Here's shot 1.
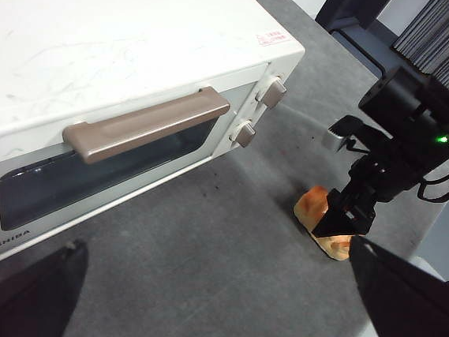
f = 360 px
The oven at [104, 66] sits 25.2 cm from the camera.
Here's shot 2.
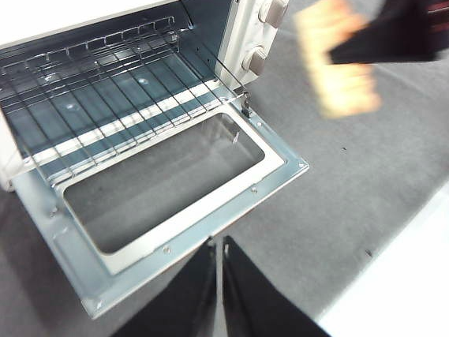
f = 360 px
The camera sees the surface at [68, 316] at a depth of 33.8 cm.
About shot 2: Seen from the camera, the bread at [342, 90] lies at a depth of 31.6 cm.
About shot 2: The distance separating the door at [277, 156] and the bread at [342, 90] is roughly 14.3 cm.
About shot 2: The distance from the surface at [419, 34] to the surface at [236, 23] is 19.6 cm.
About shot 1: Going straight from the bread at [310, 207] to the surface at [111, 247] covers 26.9 cm.
